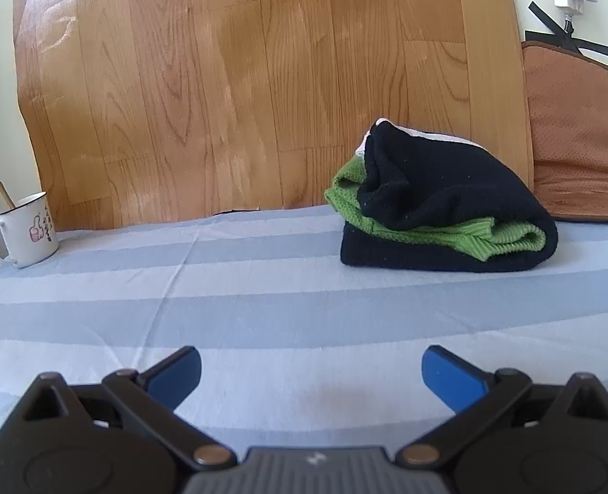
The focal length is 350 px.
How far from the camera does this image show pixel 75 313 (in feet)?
0.89

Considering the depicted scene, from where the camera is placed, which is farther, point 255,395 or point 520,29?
point 520,29

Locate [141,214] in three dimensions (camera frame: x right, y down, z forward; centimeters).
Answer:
(-24.6, -5.1, 49.9)

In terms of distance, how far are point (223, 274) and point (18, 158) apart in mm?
590

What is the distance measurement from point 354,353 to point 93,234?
1.460ft

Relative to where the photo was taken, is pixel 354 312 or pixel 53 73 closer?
pixel 354 312

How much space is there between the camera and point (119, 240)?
17.11 inches

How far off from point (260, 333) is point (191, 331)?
0.172ft

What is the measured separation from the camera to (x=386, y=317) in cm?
24.2

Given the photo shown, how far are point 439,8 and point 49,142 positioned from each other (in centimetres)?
61.6

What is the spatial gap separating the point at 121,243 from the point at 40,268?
120mm

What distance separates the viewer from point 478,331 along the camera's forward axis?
0.701 feet

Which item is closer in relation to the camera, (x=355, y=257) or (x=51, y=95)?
(x=355, y=257)

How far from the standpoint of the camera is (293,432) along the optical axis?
0.525ft

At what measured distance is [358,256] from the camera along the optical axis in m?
0.31

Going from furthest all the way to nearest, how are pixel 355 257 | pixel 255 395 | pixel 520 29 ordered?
1. pixel 520 29
2. pixel 355 257
3. pixel 255 395

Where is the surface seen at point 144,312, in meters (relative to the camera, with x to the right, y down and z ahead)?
(-0.131, 0.052, 0.268)

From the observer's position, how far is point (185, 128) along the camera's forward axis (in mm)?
457

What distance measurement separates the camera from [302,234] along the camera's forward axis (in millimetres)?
390

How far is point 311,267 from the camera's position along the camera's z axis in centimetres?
32.0

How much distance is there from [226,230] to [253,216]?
0.171 feet

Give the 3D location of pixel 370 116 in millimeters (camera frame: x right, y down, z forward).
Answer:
(88, -174, 448)

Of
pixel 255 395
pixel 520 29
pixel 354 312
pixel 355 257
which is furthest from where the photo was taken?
pixel 520 29
